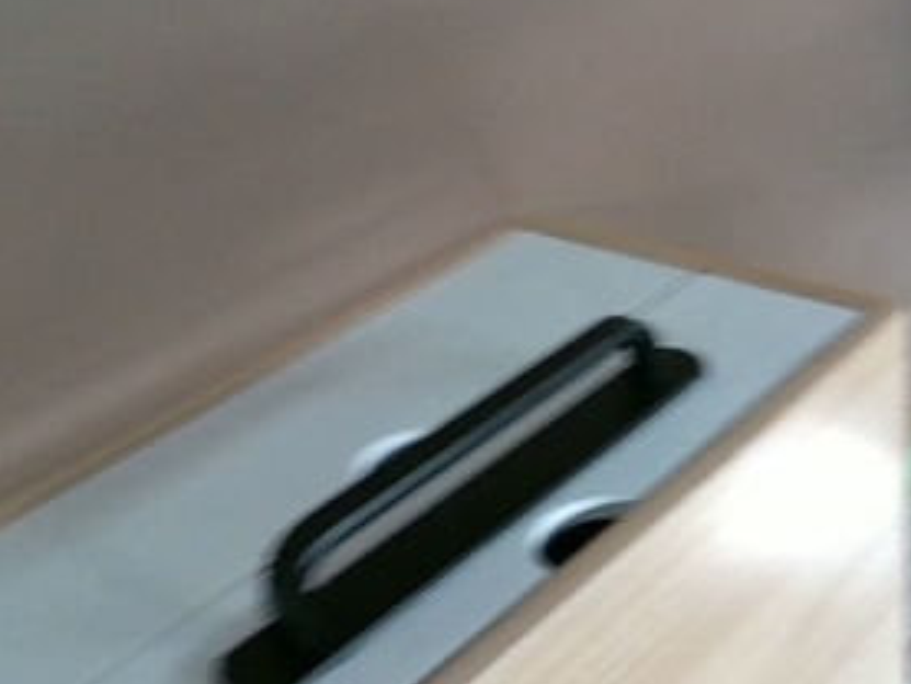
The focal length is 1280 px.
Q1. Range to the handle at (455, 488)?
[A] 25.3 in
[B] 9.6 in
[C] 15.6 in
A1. [C]

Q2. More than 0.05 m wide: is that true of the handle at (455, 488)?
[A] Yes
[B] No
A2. [B]

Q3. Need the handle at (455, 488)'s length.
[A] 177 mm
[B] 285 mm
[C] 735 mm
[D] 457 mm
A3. [A]

